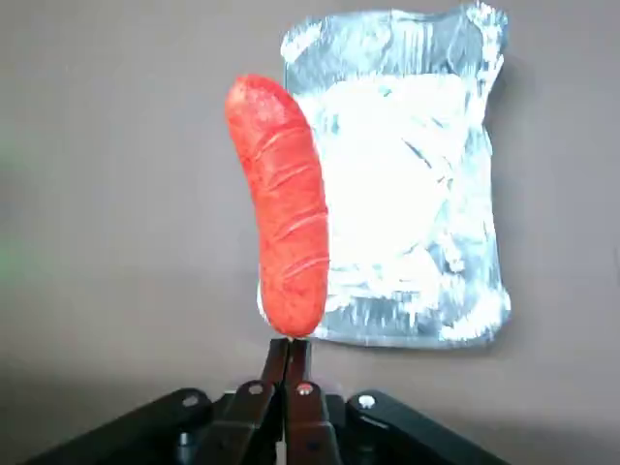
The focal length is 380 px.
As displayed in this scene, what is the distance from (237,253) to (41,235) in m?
0.226

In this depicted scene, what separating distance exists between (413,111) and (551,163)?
4.14 inches

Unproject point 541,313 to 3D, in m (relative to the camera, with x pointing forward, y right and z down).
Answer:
(0.256, 0.157, 0.052)

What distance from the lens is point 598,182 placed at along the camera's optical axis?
0.257 m

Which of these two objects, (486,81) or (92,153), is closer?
(486,81)

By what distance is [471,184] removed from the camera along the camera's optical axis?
25.1cm

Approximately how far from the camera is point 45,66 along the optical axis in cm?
41.9

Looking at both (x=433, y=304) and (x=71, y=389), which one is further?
(x=71, y=389)

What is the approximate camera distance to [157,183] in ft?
1.167

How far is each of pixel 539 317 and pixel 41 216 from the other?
466 millimetres

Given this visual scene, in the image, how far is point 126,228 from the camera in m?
0.358

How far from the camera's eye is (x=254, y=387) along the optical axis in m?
0.109

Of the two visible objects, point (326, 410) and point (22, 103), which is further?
point (22, 103)

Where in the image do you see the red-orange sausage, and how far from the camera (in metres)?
(282,203), 0.125 metres

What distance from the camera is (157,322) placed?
335 mm

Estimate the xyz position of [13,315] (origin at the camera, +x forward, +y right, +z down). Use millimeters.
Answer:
(381, -305, 79)

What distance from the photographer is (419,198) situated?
268 mm

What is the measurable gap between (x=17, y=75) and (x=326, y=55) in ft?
1.246
